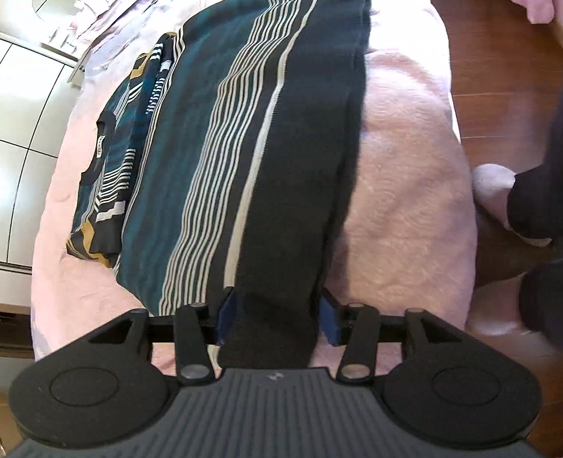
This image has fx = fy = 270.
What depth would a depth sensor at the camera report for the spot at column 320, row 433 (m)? 0.042 m.
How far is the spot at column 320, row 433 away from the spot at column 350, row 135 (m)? 0.151 m.
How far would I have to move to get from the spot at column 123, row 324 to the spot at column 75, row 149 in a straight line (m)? 0.869 m.
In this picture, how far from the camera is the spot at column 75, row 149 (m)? 0.657 m.
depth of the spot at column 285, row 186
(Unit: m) 0.165 m.
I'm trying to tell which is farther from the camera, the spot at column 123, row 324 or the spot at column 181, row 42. The spot at column 181, row 42.
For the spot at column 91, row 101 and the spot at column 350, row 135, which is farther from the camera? The spot at column 91, row 101.
